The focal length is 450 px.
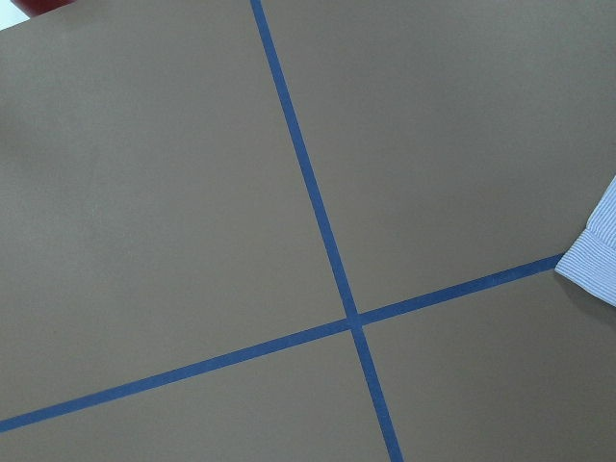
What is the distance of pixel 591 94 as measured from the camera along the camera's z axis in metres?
0.388

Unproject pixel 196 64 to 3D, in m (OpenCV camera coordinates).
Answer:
(-0.109, -0.165, 0.438)

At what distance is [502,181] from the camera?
1.263ft

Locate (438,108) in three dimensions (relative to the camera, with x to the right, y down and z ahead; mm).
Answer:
(117, -113, 402)

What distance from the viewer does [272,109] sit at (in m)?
0.421

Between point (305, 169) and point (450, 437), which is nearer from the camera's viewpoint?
point (450, 437)

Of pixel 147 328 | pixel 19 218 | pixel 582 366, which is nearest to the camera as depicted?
pixel 582 366

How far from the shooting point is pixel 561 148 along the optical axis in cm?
38.3

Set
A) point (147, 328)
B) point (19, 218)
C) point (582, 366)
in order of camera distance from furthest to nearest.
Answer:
point (19, 218) → point (147, 328) → point (582, 366)

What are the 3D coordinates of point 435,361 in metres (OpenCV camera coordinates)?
(0.104, 0.105, 0.368)

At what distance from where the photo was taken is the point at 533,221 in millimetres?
376

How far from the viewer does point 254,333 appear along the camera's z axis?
389 mm

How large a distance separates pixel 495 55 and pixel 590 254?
0.192 m

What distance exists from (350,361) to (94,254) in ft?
0.835

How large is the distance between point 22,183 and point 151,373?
0.753ft

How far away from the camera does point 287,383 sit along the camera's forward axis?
1.243 ft

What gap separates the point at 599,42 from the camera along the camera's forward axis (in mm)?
394

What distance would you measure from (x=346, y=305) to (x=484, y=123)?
201mm

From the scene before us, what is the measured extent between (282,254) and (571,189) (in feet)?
0.826

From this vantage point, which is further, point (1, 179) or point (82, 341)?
point (1, 179)

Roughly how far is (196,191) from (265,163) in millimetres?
69

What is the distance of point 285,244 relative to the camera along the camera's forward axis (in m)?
0.398
